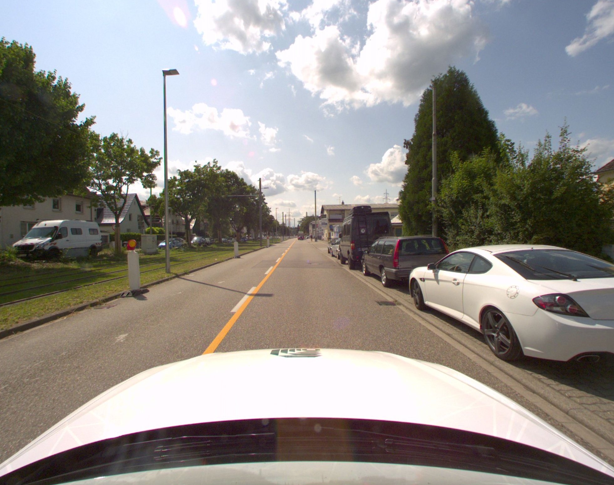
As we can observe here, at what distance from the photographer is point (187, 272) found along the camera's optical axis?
12.8 meters

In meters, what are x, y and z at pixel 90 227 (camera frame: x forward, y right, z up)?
(20.83, -15.48, 1.08)

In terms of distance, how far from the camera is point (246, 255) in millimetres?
23615

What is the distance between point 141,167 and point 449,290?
2477cm

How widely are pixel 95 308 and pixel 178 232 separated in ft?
216

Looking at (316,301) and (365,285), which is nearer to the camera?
(316,301)

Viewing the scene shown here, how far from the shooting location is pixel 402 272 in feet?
26.7

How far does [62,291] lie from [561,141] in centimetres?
1819

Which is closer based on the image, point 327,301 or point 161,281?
point 327,301

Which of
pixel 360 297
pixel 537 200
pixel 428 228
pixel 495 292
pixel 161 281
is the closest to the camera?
pixel 495 292

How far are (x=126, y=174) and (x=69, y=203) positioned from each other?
14.6 m

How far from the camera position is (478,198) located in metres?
14.7

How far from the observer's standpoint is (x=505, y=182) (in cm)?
1289

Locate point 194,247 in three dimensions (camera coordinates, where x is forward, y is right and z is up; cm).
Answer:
(3968, -1510, -62)

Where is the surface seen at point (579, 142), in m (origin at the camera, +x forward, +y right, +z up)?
(12.07, 10.36, 3.79)

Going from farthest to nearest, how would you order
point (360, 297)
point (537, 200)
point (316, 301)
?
point (537, 200)
point (360, 297)
point (316, 301)

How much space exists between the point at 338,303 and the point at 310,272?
19.0 feet

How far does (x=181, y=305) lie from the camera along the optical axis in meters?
6.41

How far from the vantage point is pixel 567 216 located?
39.9 feet

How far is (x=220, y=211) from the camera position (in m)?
51.6

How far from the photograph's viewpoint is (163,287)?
902cm

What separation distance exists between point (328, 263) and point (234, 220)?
61075 millimetres

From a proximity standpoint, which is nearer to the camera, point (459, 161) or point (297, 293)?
point (297, 293)
